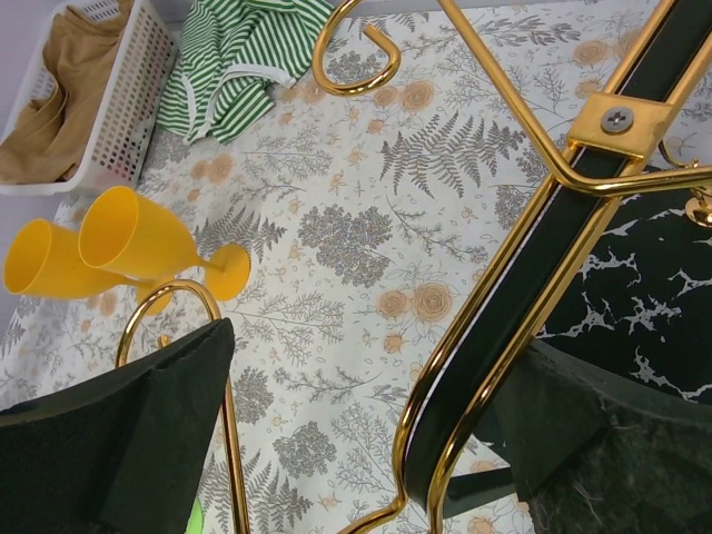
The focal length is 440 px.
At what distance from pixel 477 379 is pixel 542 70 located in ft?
1.372

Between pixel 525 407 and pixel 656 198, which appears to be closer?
pixel 525 407

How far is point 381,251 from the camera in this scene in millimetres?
462

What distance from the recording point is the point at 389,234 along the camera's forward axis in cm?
46.4

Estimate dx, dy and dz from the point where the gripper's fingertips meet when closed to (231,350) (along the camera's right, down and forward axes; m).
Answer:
(-0.043, 0.009, 0.001)

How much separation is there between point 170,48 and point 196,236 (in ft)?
1.129

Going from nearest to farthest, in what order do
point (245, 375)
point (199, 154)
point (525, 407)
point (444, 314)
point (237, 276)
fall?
point (525, 407), point (444, 314), point (245, 375), point (237, 276), point (199, 154)

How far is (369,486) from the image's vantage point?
405mm

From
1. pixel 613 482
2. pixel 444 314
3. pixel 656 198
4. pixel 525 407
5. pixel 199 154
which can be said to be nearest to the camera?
pixel 613 482

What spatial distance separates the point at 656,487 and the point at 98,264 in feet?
1.527

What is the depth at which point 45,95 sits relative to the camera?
28.86 inches

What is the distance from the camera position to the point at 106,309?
0.642m

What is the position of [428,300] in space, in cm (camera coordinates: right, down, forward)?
(6.7, 2.8, 42.6)

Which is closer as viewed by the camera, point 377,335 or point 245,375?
point 377,335

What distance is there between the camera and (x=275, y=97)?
1.951ft

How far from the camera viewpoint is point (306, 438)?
44.7 centimetres

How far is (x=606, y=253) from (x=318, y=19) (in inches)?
17.70

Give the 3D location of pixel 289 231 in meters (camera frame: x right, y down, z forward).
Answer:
(-0.084, -0.048, 0.524)

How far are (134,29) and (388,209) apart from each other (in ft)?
1.568

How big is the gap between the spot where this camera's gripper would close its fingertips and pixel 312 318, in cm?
33.6

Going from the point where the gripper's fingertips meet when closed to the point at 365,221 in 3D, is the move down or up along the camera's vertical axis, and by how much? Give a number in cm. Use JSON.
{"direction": "up", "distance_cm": 7.4}

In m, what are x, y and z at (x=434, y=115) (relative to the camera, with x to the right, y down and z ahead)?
(0.082, -0.172, 0.476)

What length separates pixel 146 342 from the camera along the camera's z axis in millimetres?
587

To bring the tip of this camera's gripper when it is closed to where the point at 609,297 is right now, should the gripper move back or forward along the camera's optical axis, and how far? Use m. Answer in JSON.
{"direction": "forward", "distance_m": 0.190}

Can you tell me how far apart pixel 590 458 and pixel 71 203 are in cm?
89.3

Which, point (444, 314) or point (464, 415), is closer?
point (464, 415)

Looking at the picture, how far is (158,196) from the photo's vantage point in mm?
655
